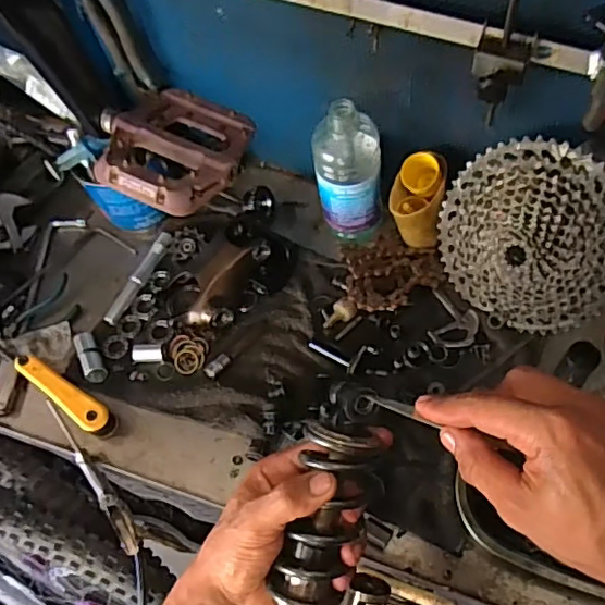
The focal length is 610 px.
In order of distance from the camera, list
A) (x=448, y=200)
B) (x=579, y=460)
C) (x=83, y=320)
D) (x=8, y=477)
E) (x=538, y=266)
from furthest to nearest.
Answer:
(x=8, y=477) > (x=83, y=320) > (x=448, y=200) > (x=538, y=266) > (x=579, y=460)

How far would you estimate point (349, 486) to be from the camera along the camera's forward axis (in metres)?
0.392

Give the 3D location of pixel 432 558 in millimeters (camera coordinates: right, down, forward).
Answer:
(125, 247, 553)

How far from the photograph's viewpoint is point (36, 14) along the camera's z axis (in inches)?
16.70

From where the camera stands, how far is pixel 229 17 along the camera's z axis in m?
0.662

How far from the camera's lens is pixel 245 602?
0.391 m

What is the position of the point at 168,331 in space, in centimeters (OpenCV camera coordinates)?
(-15.3, 3.7, 72.3)

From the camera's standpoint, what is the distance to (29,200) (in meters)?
0.815

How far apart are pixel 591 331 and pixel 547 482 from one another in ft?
1.400

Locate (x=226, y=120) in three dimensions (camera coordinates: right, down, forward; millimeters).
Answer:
(-57, -140, 514)

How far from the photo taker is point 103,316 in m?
0.743

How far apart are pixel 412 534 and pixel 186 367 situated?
30.7cm

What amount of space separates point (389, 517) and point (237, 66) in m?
0.512

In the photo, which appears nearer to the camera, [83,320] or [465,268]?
[465,268]

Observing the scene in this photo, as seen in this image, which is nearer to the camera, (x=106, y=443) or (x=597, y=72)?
(x=597, y=72)

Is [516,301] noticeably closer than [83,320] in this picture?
Yes

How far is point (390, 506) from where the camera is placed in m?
0.579

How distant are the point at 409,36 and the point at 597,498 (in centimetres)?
46.3

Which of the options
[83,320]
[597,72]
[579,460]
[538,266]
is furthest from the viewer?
[83,320]

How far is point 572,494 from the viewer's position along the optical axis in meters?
0.271

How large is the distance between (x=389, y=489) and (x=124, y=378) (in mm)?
320

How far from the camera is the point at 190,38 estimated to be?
0.716m

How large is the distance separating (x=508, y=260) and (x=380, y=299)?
0.482 feet
